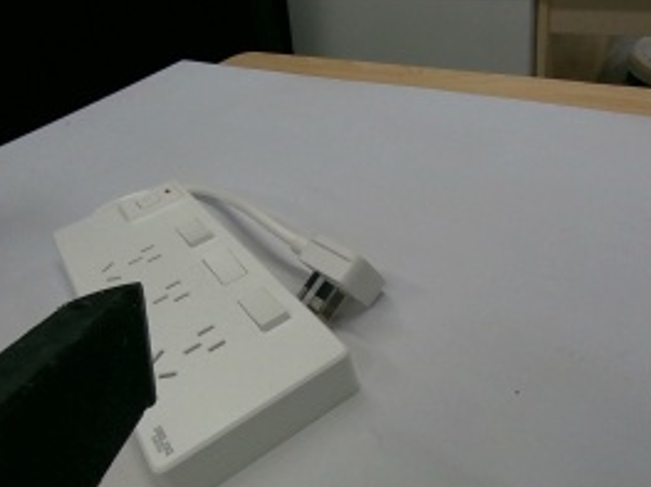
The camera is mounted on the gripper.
How far away does pixel <523, 67> sit from the point where this was shot? Answer: about 139.5 cm
what is distance of pixel <209, 436> to the camera Answer: about 19.5 cm
Figure out whether pixel <617, 13> or pixel <511, 362> is nearer the camera. Answer: pixel <511, 362>
What's the camera's distance to pixel <335, 433>? Answer: about 21.3 cm
